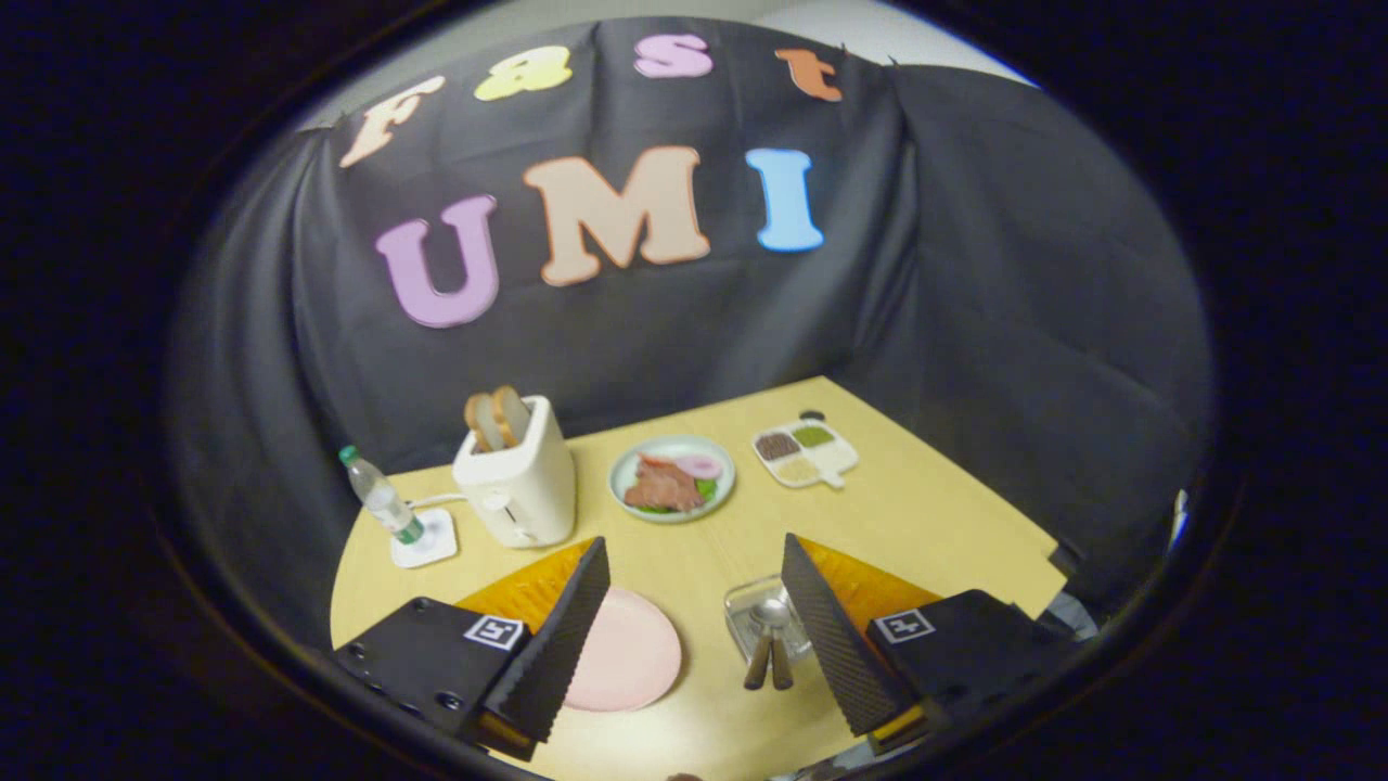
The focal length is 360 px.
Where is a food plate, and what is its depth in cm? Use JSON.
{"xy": [672, 478], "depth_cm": 51.8}
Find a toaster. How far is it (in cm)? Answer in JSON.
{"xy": [522, 477], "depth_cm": 36.9}
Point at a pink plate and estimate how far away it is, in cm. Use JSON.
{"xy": [629, 654], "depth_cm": 28.6}
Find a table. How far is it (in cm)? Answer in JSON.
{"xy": [933, 510], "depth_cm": 44.5}
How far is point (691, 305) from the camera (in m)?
0.754
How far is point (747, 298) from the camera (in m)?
0.780
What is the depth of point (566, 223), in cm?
58.0
